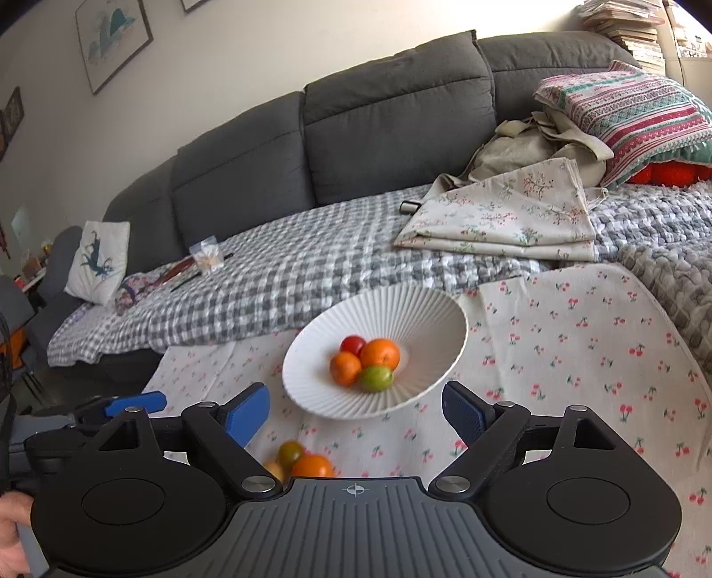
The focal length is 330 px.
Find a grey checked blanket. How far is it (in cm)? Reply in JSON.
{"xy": [295, 266], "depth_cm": 56.9}
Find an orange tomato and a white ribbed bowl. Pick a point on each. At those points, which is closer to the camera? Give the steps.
Orange tomato: pixel (379, 352), depth ≈ 35.0 cm
White ribbed bowl: pixel (426, 323), depth ≈ 38.8 cm
Depths: 35.0 < 38.8
Answer: orange tomato
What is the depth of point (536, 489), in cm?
5.0
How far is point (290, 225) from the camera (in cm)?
87.7
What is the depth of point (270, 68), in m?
0.997
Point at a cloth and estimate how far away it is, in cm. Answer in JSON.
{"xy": [530, 211], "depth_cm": 47.2}
